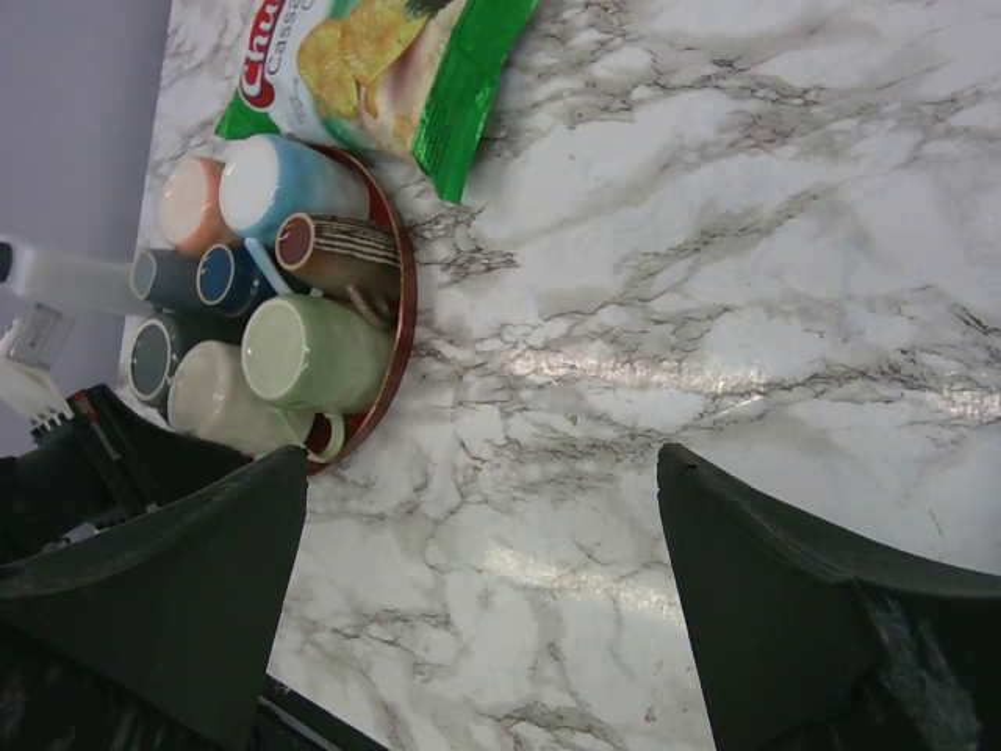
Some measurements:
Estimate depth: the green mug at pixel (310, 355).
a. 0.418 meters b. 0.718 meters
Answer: a
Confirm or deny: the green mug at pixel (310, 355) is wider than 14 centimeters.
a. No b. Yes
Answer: a
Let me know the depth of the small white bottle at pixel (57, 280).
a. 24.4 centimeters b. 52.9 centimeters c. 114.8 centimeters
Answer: b
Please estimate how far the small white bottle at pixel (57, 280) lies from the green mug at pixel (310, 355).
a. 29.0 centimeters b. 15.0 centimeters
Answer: a
